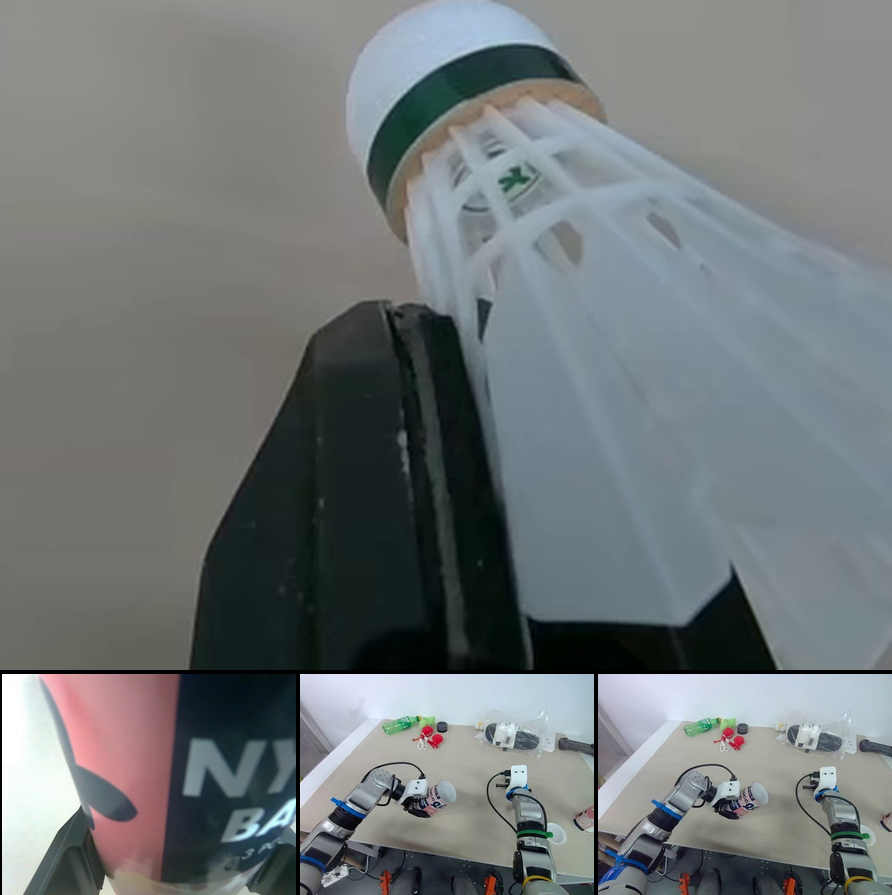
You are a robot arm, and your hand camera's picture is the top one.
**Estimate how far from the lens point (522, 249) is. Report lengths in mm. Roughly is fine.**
about 83 millimeters

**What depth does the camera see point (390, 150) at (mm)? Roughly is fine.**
about 102 millimeters

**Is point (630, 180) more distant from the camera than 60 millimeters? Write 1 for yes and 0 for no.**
1

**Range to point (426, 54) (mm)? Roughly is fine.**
about 104 millimeters

